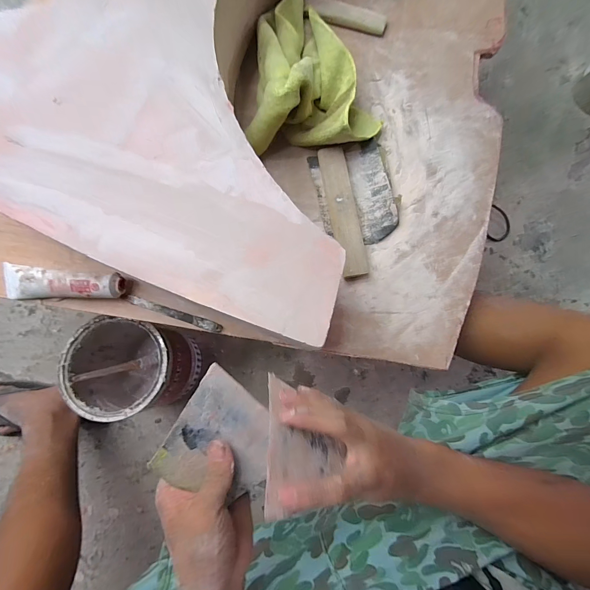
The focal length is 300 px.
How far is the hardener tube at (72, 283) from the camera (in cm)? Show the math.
Edges: (4, 280), (125, 292)
True size ≈ 16.6 cm
Size in pixels = √((125 − 4)² + (292 − 280)²) = 122 px
Depth = focal length × true size ÷ size in pixels = 300 × 16.6 ÷ 122 = 40.8 cm
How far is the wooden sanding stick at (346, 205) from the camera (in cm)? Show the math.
Edges: (327, 147), (357, 277)
True size ≈ 19.8 cm
Size in pixels = √((357 − 327)² + (277 − 147)²) = 133 px
Depth = focal length × true size ÷ size in pixels = 300 × 19.8 ÷ 133 = 44.7 cm
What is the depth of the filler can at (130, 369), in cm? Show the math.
Edges: (58, 367), (204, 367)
True size ≈ 27.2 cm
Size in pixels = 204 − 58 = 146 px
Depth = focal length × true size ÷ size in pixels = 300 × 27.2 ÷ 146 = 55.9 cm
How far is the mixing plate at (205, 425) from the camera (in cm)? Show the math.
Edges: (237, 381), (171, 486)
True size ≈ 10.9 cm
Size in pixels = √((237 − 171)² + (486 − 381)²) = 124 px
Depth = focal length × true size ÷ size in pixels = 300 × 10.9 ÷ 124 = 26.4 cm
